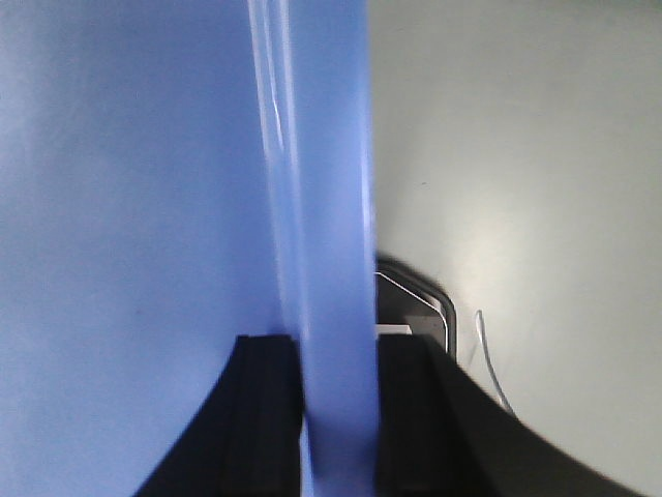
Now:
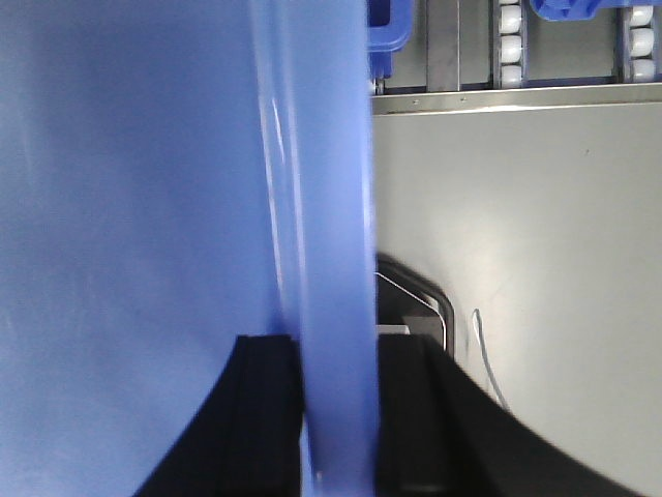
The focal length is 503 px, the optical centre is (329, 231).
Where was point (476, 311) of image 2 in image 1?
[479, 312]
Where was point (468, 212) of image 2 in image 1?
[471, 212]
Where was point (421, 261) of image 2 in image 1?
[424, 261]
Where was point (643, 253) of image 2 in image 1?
[649, 253]
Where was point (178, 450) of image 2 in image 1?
on the gripper
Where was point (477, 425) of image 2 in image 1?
on the gripper
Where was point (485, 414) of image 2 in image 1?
on the gripper
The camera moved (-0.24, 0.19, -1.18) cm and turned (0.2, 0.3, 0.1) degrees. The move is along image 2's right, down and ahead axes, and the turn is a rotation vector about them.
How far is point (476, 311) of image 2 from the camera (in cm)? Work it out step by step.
Same point in image 1: (479, 312)
Lens distortion: small
Without the rotation = (479, 312) rotated by (-0.2, -0.3, -0.1) degrees = (476, 313)
Shift in y = 313 − 311 = 2 px, too small to triangulate
Estimated depth ≈ 96.3 cm
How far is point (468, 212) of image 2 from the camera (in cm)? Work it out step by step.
Same point in image 1: (471, 212)
Lens distortion: small
Without the rotation = (471, 212) rotated by (-0.2, -0.3, -0.1) degrees = (468, 214)
Shift in y = 214 − 212 = 2 px, too small to triangulate
Estimated depth ≈ 96.1 cm
